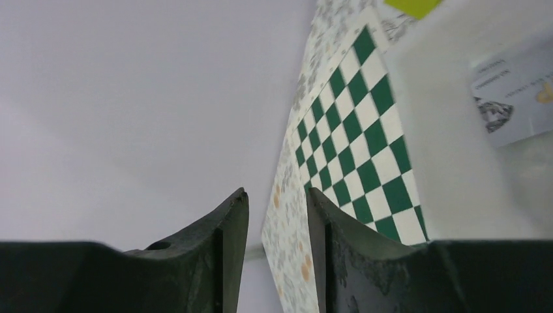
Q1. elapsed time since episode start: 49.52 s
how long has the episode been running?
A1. It's been running for 49.52 s.

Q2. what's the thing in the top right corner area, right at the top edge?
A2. A blurry yellow-green object, only partly in view

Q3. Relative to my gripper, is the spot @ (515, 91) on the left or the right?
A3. right

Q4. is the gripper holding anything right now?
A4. No, nothing visible between the fingers

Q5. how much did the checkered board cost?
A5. Can't tell from the photo

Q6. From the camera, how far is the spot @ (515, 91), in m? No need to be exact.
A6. 0.19

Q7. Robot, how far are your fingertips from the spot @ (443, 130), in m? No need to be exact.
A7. 0.13

